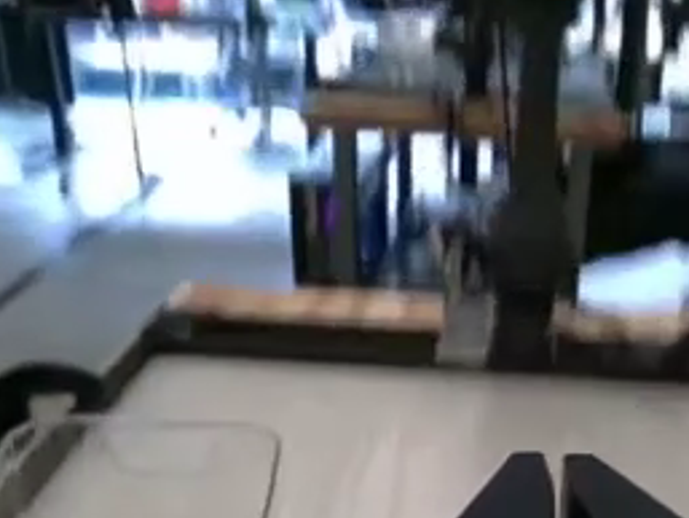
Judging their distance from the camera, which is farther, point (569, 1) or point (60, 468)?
point (60, 468)

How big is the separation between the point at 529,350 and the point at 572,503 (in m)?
0.763

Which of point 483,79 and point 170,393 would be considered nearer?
point 483,79

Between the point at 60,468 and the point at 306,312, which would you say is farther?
the point at 306,312

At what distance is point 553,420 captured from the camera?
774 millimetres

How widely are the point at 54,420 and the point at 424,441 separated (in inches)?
11.94

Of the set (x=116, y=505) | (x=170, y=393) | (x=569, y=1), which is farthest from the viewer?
(x=170, y=393)

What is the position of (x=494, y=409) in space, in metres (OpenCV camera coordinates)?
(0.143, 0.143, 0.808)

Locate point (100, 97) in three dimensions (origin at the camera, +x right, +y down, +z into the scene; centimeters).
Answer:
(-100.9, -66.9, 392.9)

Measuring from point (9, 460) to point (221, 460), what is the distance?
0.155m

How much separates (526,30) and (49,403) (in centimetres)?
49.7

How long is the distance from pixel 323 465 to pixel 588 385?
286mm

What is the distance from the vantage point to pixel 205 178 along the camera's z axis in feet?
13.206

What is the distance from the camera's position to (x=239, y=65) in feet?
12.416

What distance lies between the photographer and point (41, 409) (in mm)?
740

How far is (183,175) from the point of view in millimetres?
4033

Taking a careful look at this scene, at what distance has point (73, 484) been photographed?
2.232 ft

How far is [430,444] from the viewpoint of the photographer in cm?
75.1

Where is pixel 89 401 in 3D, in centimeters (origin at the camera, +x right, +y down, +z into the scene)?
(-21.2, 12.2, 76.2)

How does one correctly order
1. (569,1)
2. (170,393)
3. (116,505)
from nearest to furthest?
(569,1), (116,505), (170,393)

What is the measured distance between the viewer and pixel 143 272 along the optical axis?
309.8 centimetres

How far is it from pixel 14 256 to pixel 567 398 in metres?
2.803

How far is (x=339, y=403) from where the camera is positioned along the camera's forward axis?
808 mm
